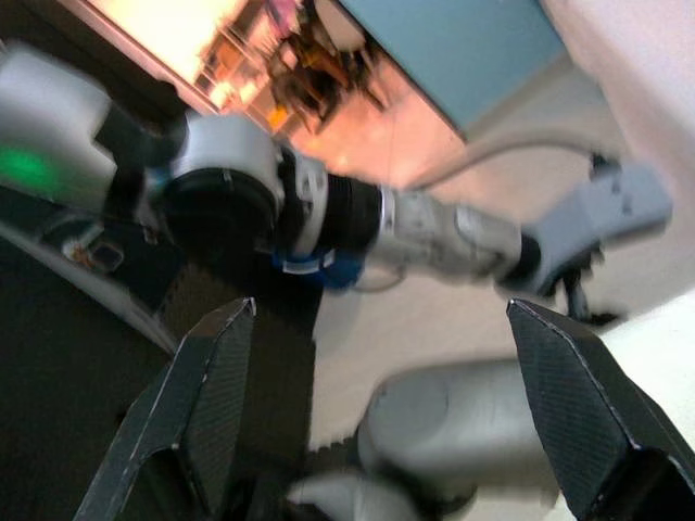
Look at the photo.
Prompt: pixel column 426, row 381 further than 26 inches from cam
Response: No.

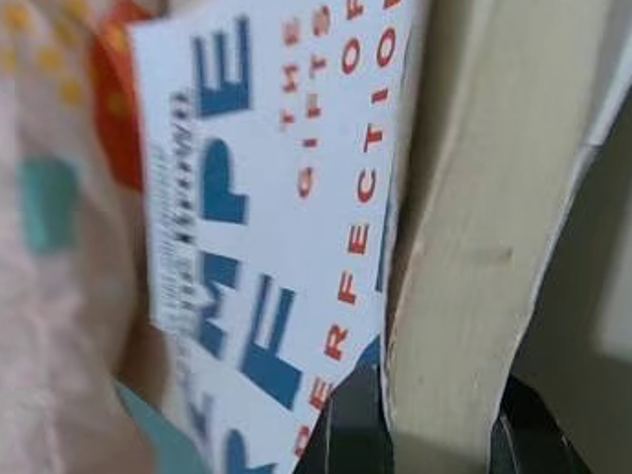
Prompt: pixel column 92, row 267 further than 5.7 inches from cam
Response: Yes.

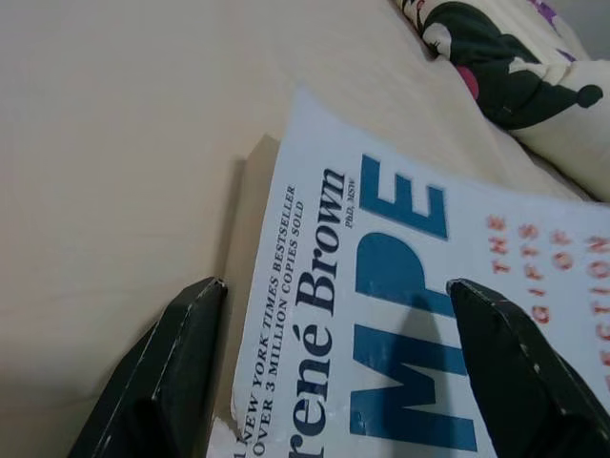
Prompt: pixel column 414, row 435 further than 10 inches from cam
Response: No.

